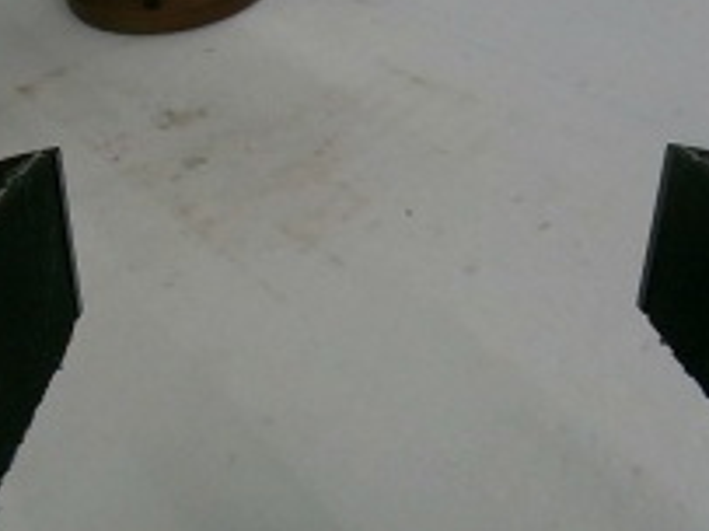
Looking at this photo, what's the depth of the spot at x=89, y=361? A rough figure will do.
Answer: 0.22 meters
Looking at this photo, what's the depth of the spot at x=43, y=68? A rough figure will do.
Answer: 0.33 meters
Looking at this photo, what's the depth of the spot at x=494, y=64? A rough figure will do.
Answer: 0.32 meters
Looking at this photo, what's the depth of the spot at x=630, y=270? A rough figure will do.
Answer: 0.24 meters
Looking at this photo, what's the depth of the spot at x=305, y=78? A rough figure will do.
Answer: 0.32 meters
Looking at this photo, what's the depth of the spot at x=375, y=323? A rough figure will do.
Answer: 0.23 meters
